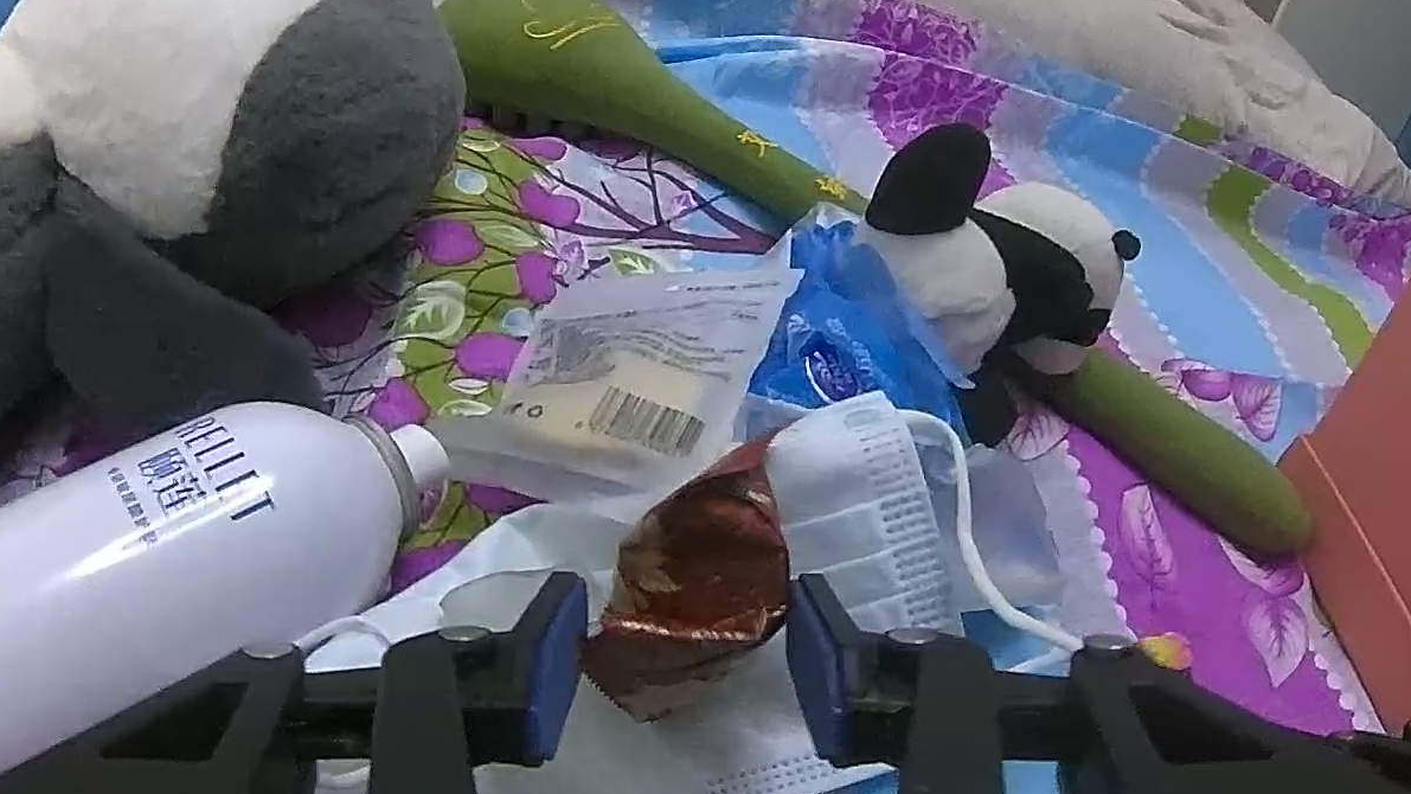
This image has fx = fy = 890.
Which is farther from the spot the photo was taken from, the white spray bottle or the small plush panda at column 1017, row 273? Answer in a sentence.
That would be the small plush panda.
Width of the red-brown foil wrapper please. Answer in a sentence.
It's about 32 mm across.
Do you think the long green plush stick at column 543, row 47 or the red-brown foil wrapper is closer to the camera? Answer in a sentence.
The red-brown foil wrapper sits closer.
distance the blue packet at column 845, row 337 and the red-brown foil wrapper at column 700, row 588
Tell me briefly.
Straight line: 89 mm.
So how long's the red-brown foil wrapper? Tell me briefly.
Somewhere around 47 mm.
Please compute the straight-line distance between the small plush panda at column 1017, row 273 and the long green plush stick at column 543, row 47. Answer in a sentence.
I get 225 mm.
